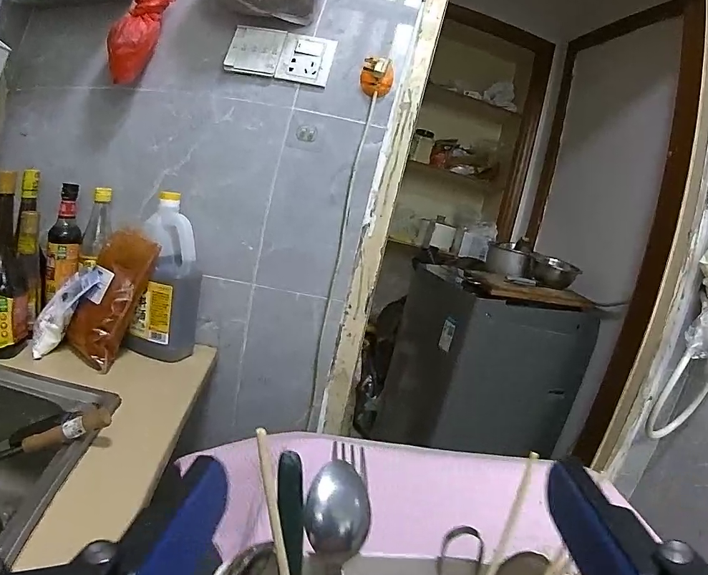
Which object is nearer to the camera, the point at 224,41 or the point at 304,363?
the point at 224,41

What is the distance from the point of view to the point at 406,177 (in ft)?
6.898

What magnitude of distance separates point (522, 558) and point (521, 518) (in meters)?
0.283

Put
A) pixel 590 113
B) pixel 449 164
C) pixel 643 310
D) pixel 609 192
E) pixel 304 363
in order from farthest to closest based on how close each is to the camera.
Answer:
pixel 449 164 > pixel 590 113 > pixel 609 192 > pixel 643 310 > pixel 304 363

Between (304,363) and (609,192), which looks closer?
(304,363)

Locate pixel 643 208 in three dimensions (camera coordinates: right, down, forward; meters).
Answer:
(0.917, -0.283, 1.181)

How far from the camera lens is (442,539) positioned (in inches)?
15.29

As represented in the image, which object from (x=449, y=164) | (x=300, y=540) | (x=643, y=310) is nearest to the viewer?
(x=300, y=540)

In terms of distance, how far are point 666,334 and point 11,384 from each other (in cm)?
126.7

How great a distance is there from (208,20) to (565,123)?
66.42 inches

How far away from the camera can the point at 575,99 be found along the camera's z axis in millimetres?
1700

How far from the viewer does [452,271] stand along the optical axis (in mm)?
1519

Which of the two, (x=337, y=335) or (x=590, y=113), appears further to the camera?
(x=590, y=113)

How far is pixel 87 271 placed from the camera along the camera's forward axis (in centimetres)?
59.7

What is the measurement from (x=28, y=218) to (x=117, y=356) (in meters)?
0.277

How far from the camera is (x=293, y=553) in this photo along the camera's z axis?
0.192 meters

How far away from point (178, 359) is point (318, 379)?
26.0cm

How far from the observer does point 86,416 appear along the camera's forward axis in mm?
389

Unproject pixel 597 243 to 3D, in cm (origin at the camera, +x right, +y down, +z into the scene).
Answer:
(87.2, -18.3, 142.0)

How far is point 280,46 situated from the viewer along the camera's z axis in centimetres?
64.5

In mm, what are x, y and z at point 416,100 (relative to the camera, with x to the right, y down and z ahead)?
(102, -329, 717)

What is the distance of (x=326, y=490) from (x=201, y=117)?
64.4 cm

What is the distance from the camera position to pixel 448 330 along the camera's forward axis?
129.3 cm
